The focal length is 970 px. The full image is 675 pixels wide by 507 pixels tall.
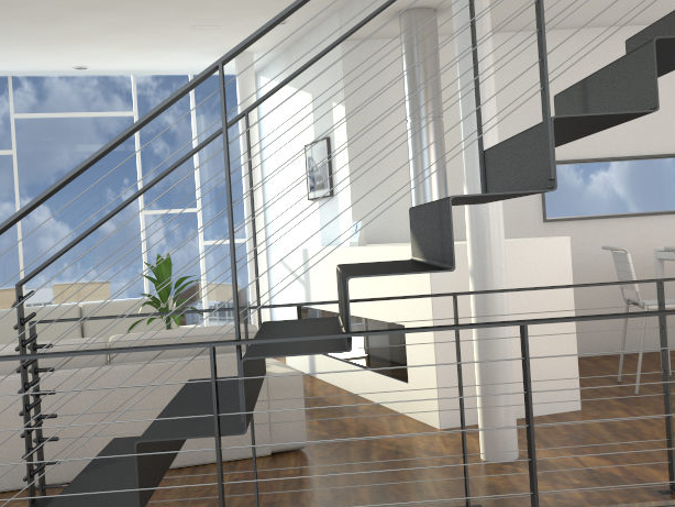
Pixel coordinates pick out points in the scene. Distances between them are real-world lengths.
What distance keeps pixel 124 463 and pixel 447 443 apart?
1.82 m

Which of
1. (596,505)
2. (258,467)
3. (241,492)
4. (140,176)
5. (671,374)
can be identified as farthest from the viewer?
(140,176)

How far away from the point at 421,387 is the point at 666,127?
2.98 meters

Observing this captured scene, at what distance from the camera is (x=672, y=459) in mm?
3216

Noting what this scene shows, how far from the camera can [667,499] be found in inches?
124

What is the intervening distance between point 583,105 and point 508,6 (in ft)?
10.1

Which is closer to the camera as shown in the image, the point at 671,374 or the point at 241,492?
the point at 241,492

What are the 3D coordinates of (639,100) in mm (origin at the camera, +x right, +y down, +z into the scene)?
(726, -367, 2316)

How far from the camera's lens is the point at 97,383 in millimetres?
3972

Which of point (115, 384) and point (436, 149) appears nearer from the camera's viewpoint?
point (115, 384)

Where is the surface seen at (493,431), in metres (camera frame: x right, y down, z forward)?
(0.61, 0.69, 3.81)

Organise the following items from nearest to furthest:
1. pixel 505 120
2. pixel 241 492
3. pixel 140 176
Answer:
pixel 241 492 → pixel 505 120 → pixel 140 176

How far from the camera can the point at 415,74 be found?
5.59 meters

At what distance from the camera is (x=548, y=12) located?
5913 mm

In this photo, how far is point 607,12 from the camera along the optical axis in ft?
19.7

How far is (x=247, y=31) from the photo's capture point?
6910 millimetres

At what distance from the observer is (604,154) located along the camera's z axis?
6.49 meters

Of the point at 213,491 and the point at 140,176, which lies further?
the point at 140,176

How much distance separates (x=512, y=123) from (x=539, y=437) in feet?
9.29

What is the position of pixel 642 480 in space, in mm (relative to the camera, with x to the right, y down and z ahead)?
(1068, 792, 3406)

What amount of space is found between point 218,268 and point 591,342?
139 inches

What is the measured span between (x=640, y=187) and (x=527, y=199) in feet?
2.66

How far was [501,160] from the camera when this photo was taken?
278 centimetres
